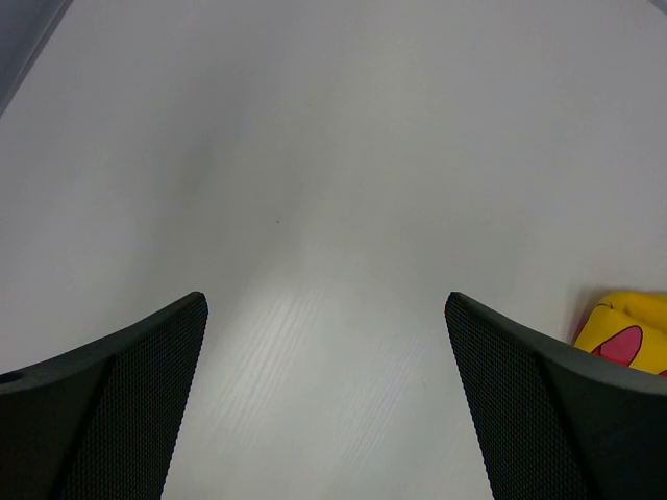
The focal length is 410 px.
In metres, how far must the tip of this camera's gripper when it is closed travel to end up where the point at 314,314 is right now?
0.231

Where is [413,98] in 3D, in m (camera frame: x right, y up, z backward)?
(0.075, 0.147, -0.390)

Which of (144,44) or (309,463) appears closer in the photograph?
(144,44)

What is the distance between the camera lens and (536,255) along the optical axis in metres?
0.420

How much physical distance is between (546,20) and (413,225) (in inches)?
10.20

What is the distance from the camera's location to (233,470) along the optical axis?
0.366m

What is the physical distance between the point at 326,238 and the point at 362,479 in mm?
234

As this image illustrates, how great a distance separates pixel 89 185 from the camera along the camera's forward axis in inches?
13.24

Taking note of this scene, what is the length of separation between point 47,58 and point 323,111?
0.752 feet

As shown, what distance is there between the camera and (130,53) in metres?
0.340

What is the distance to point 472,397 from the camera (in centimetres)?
12.5

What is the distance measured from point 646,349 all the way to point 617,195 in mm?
163

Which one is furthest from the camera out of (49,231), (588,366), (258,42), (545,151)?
(545,151)

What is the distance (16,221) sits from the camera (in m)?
0.327

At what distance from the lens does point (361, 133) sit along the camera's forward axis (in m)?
0.381

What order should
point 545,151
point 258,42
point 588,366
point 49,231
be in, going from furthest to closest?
1. point 545,151
2. point 258,42
3. point 49,231
4. point 588,366

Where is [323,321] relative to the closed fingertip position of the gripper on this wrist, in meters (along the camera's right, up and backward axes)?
(-0.007, -0.046, -0.229)

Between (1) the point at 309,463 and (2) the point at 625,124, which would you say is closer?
(1) the point at 309,463

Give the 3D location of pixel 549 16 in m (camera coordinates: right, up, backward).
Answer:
(0.223, 0.244, -0.419)

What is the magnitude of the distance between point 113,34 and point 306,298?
277 mm

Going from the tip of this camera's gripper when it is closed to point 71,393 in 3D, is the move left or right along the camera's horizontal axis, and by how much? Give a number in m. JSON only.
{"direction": "left", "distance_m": 0.043}

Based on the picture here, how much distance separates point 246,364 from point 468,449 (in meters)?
0.241

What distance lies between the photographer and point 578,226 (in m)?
0.430

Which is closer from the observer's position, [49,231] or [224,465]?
[49,231]

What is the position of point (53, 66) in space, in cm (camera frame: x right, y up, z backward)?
(-22.8, 15.1, -32.9)

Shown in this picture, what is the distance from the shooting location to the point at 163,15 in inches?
13.55

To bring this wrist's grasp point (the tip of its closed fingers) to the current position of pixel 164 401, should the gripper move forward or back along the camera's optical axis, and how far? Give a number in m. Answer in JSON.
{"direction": "back", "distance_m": 0.038}
